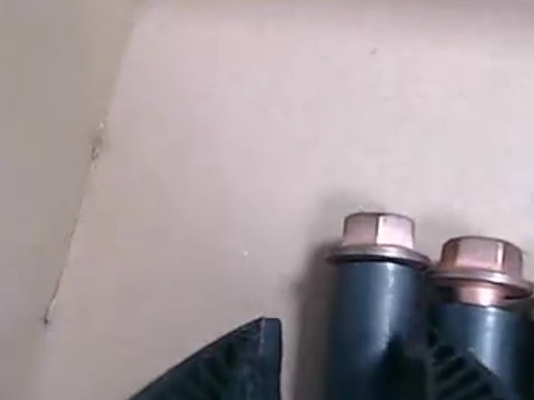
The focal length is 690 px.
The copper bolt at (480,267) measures 1.7 cm across.
